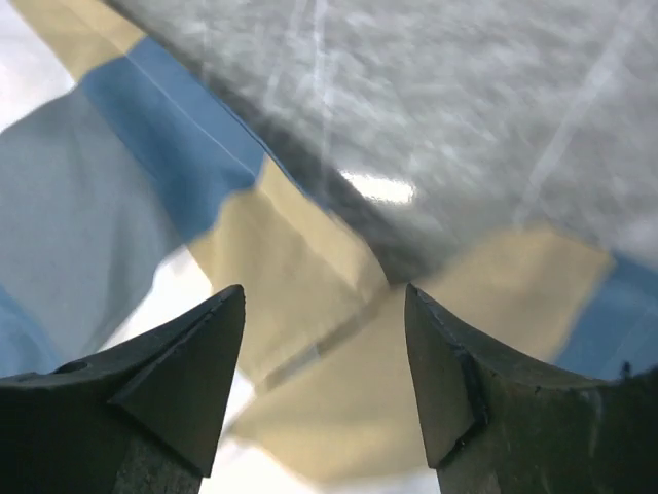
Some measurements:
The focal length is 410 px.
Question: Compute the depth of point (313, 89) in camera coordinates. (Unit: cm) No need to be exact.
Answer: The camera is 29 cm from point (313, 89).

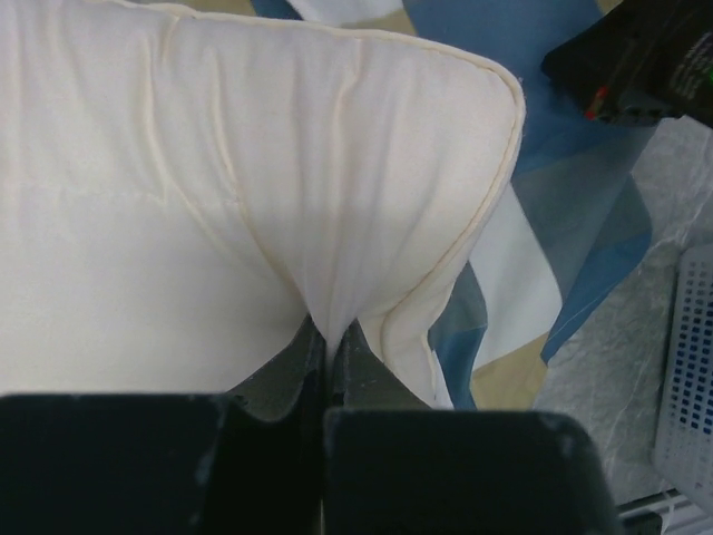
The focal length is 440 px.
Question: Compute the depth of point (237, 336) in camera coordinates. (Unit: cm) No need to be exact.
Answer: The camera is 21 cm from point (237, 336).

